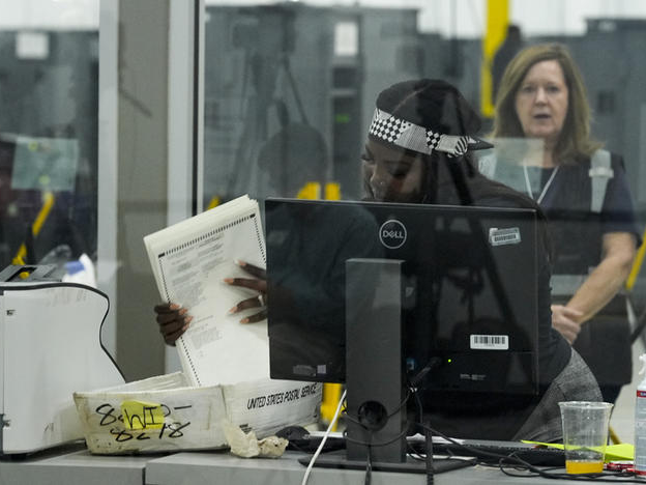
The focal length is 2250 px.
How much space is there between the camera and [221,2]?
7129 millimetres

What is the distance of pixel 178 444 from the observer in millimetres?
4273

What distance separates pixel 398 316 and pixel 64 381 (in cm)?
90

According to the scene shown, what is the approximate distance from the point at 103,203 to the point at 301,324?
8.99ft

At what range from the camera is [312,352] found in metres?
4.09

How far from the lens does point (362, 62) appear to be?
7.40m

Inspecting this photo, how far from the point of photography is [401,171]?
498cm

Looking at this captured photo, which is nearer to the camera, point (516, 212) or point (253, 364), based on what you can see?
point (516, 212)

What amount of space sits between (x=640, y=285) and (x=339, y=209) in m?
3.44

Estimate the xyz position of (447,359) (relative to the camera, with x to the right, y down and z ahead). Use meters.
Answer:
(0.22, 0.21, 3.96)

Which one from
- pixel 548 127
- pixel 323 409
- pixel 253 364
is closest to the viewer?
pixel 253 364

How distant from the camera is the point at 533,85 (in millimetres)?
7305

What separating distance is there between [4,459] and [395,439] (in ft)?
2.70

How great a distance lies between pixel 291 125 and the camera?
7.32 meters

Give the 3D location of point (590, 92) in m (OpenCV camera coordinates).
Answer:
(0.88, -0.49, 7.40)

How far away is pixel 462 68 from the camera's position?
7.37 m

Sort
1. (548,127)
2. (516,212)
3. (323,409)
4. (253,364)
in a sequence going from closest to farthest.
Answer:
(516,212), (253,364), (323,409), (548,127)

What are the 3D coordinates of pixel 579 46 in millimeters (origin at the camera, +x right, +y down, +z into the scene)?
(844, -646, 7406)

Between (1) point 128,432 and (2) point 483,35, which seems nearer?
(1) point 128,432

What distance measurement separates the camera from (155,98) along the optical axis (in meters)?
6.50

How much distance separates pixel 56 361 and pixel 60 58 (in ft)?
10.4

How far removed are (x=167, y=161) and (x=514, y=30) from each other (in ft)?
4.73

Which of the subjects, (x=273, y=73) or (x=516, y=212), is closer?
(x=516, y=212)
